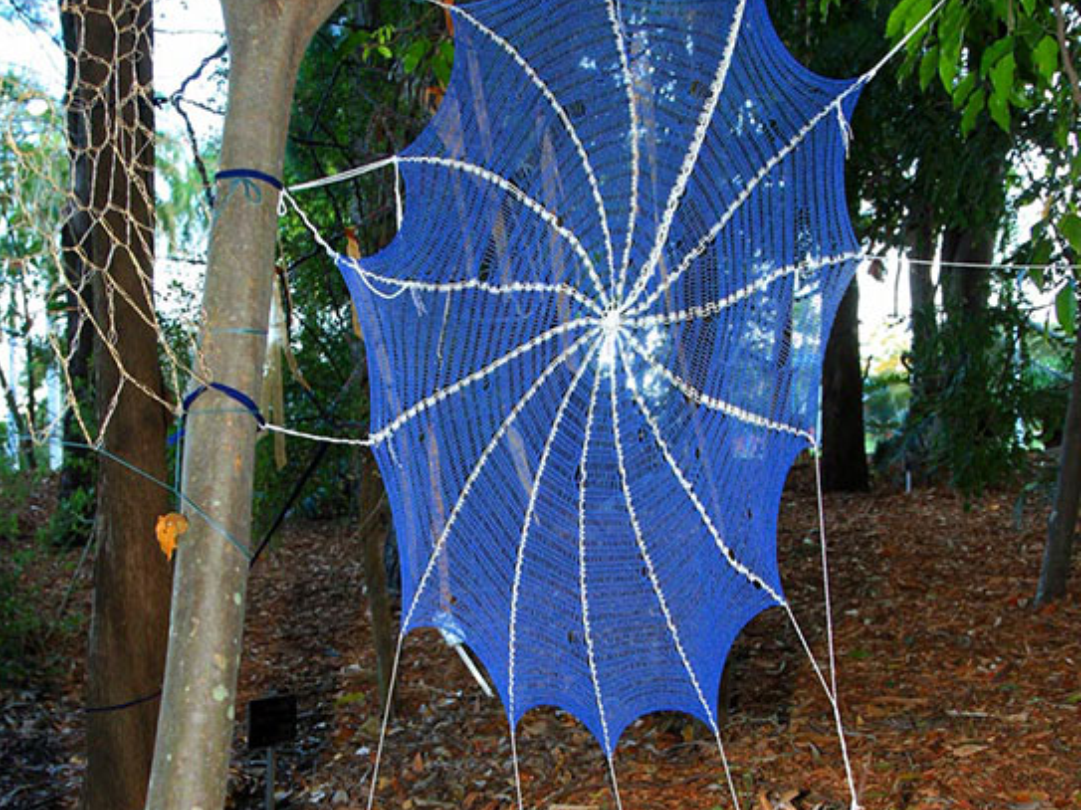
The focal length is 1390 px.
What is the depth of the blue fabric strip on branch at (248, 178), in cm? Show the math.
Opposite edges: (214, 173), (283, 182)
Physical size ≈ 15.0 cm
Size in pixels = √((283 - 214)² + (182 - 173)²) = 70 px
Distance = focal length · physical size / size in pixels = 1390 · 15.0 / 70 = 297.9 cm
